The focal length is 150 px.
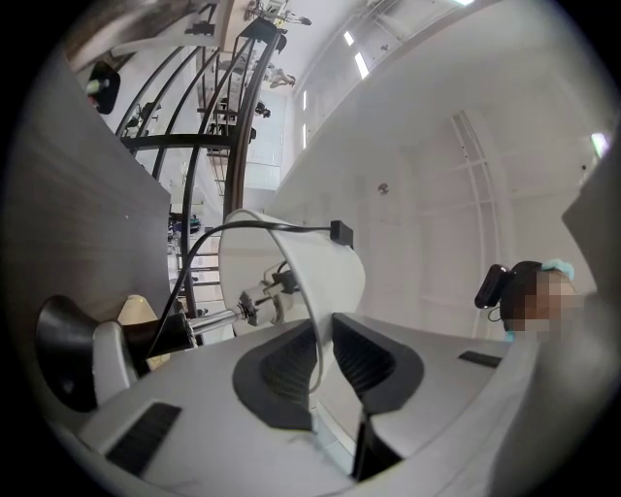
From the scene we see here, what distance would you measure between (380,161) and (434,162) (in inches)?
43.97

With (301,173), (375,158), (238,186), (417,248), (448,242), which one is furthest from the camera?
(301,173)

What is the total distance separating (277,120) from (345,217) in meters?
4.468

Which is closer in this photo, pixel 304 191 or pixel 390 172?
pixel 390 172

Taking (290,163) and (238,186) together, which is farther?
(290,163)

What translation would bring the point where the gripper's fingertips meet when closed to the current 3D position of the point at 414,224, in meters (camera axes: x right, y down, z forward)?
(1.702, -0.430, 2.167)

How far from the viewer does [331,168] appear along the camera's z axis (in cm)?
313.1

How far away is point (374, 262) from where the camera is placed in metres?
3.120

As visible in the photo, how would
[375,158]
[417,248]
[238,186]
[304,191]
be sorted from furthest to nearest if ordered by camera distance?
[304,191], [375,158], [417,248], [238,186]

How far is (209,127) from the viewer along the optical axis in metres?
2.095

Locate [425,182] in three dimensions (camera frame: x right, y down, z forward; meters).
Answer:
(1.833, -1.072, 2.034)

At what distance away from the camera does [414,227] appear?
89.65 inches

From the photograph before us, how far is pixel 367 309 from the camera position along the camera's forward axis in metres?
3.284

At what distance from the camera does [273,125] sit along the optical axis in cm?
423.2

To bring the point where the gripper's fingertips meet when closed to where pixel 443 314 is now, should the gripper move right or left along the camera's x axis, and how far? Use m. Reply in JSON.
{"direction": "right", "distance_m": 1.982}

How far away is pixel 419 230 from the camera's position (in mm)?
2202

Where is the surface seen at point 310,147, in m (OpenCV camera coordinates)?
(-0.115, -1.899, 2.489)

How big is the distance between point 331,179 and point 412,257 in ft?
8.656

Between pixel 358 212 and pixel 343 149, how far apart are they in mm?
1498

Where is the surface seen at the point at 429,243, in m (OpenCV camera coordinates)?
(1.845, -0.050, 2.065)

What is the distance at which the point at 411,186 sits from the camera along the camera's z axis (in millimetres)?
2258

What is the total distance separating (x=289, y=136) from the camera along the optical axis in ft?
15.119

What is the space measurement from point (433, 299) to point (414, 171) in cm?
222.6

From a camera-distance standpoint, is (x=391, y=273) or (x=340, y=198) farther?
(x=340, y=198)

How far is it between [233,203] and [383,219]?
291.0 centimetres

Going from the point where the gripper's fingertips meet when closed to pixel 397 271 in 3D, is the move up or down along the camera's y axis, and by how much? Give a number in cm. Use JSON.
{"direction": "down", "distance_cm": 43.5}

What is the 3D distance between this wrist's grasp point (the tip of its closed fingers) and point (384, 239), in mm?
3083
